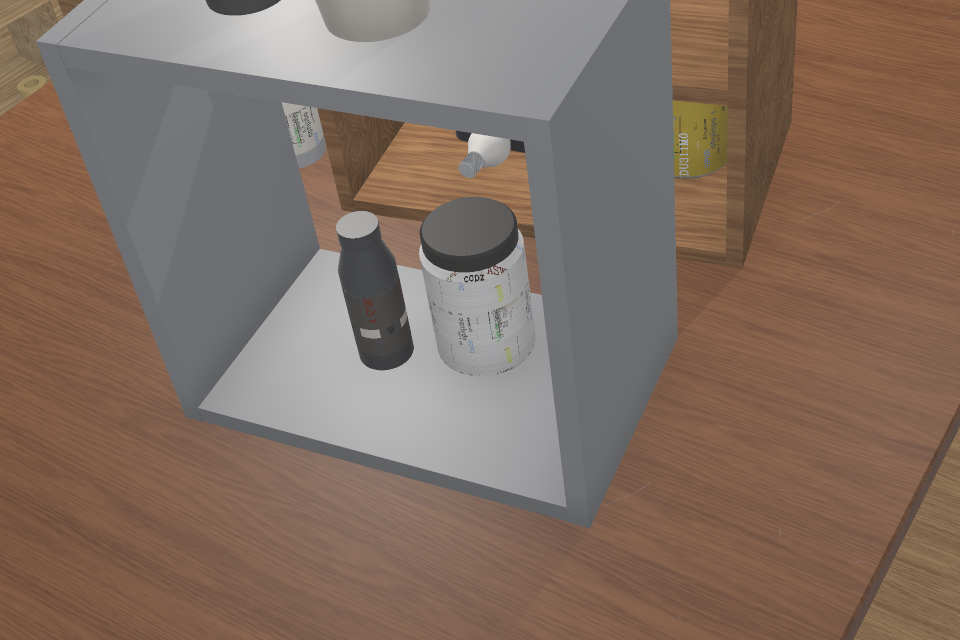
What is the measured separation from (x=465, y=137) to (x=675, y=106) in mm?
212

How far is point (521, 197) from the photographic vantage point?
1.128m

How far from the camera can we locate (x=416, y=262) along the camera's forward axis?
43.43 inches

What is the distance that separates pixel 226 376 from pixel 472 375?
19.2cm

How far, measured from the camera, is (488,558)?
2.867 feet

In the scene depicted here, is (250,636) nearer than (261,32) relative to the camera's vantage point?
No

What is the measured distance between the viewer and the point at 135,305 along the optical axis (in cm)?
110.6

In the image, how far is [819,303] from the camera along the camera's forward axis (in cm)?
101.1

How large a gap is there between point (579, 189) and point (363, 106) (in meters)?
0.125

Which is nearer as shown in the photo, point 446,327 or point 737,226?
point 446,327

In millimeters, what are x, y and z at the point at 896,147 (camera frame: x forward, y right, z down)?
(1139, 359, -149)

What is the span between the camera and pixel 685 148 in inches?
43.09

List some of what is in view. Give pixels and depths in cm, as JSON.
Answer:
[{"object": "bottle", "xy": [373, 293], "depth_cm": 94.0}, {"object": "bulb", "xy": [484, 153], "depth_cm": 113.8}]

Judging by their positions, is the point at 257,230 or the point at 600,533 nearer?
the point at 600,533

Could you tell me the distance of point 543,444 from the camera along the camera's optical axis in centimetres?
92.0

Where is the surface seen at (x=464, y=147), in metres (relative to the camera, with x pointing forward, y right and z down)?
(1.191, -0.014, -0.155)

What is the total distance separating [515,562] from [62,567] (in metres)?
0.314

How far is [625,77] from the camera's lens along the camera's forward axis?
29.79 inches
